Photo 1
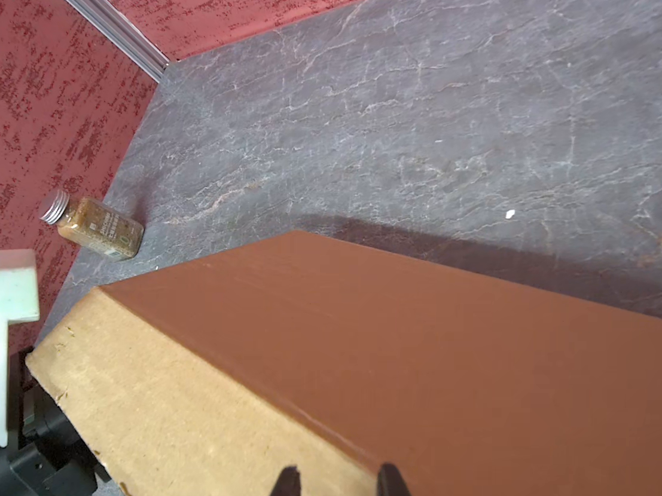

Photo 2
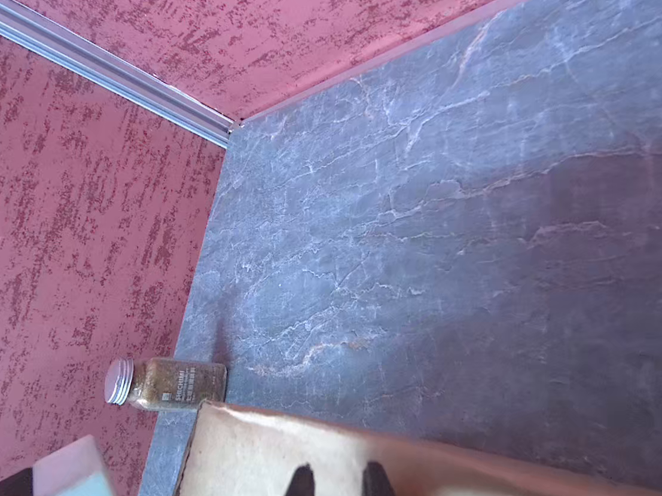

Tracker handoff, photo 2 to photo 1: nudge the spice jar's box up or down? up
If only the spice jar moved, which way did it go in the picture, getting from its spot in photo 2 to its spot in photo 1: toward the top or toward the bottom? toward the top
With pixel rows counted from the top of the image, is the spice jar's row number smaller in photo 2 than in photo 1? no
